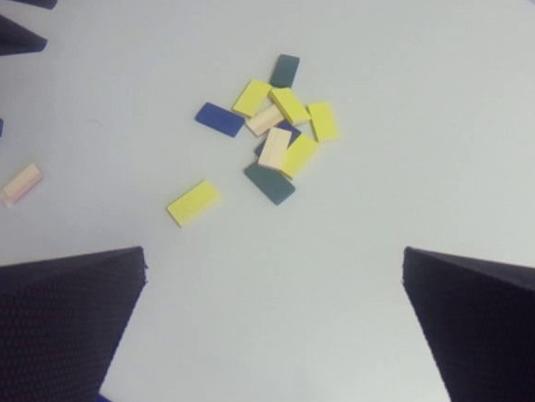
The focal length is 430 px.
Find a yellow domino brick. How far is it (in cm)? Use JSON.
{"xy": [202, 194], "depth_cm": 34.8}
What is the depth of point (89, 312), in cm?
8.1
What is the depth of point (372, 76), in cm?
43.1
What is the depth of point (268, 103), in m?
0.405
